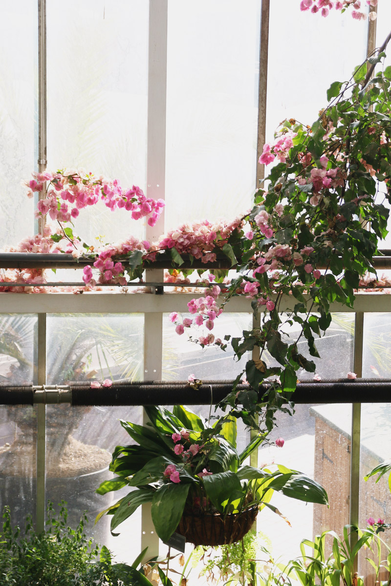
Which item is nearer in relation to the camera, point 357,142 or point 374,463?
point 357,142

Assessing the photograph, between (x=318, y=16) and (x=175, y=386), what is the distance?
2156 millimetres

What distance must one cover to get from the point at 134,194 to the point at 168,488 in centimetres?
131

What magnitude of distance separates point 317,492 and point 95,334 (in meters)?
1.34

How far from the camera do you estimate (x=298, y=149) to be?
171 centimetres

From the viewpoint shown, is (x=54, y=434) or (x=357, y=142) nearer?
(x=357, y=142)

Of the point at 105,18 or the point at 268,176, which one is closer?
the point at 268,176

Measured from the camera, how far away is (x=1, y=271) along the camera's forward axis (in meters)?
2.54

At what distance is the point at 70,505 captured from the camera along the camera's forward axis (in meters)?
2.74

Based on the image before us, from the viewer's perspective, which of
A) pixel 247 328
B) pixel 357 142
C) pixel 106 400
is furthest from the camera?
pixel 247 328

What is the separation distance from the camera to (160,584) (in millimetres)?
2674

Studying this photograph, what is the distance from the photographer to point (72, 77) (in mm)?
2639

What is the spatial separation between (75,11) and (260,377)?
210cm

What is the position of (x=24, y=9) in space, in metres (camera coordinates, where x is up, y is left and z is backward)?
(1.40, 0.84, -2.57)

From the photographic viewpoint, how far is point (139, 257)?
2295 mm

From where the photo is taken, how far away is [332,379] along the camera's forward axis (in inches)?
109

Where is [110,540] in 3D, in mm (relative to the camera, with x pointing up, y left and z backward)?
(-1315, 452, -2771)

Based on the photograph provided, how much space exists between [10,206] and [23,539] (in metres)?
1.58

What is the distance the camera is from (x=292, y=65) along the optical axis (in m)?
2.90

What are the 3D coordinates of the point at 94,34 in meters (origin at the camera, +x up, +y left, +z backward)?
(1.31, 0.51, -2.64)

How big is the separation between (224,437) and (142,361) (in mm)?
697

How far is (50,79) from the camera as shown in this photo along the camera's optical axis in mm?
2619

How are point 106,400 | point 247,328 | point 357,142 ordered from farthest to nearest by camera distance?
1. point 247,328
2. point 106,400
3. point 357,142
